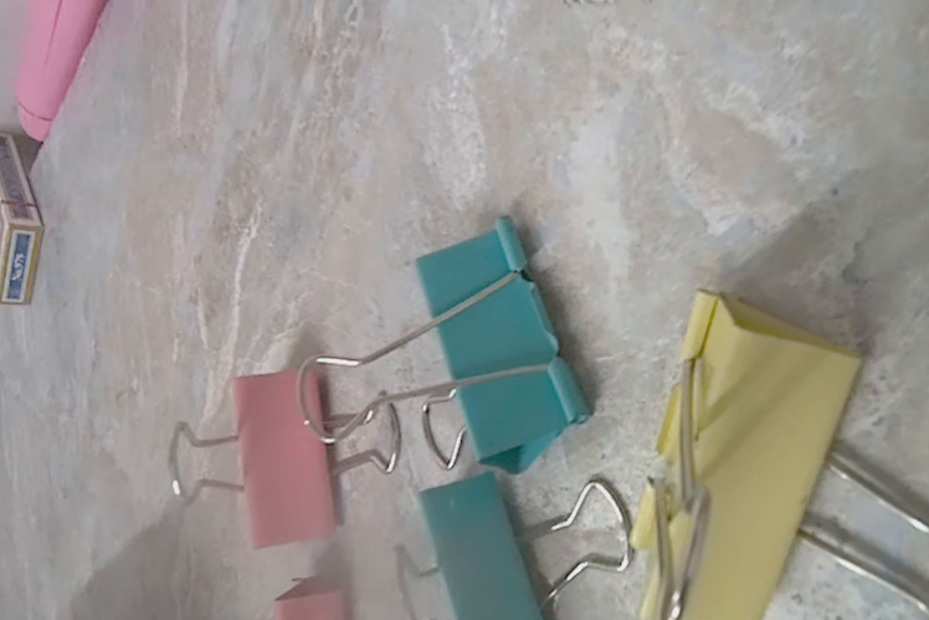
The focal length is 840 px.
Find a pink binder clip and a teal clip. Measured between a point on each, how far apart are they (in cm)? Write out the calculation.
Pink binder clip: at (290, 471), depth: about 26.2 cm
Teal clip: at (496, 337), depth: about 19.2 cm
Offset across the image: about 8.1 cm
Depth offset = 26.2 - 19.2 = 7.0 cm
Straight-line distance = sqrt(offset across the image^2 + depth offset^2) = sqrt(8.1^2 + 7.0^2) = 10.7 cm
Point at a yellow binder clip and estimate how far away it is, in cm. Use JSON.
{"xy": [761, 388], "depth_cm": 13.5}
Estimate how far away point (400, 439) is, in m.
0.245
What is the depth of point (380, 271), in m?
0.249
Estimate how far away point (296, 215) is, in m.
0.284
